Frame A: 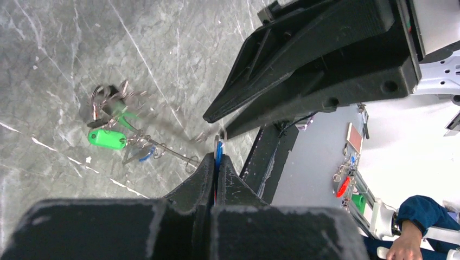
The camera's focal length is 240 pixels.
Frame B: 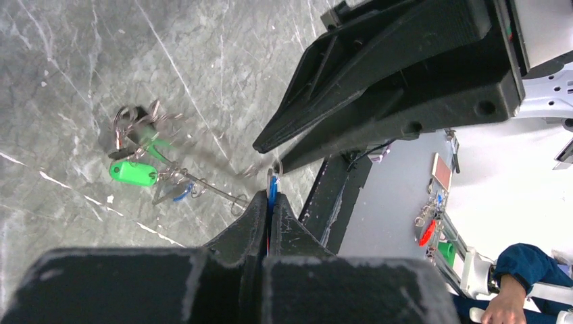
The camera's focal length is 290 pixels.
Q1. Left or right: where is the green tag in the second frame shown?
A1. Left.

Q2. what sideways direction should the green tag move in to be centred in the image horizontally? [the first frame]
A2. Right.

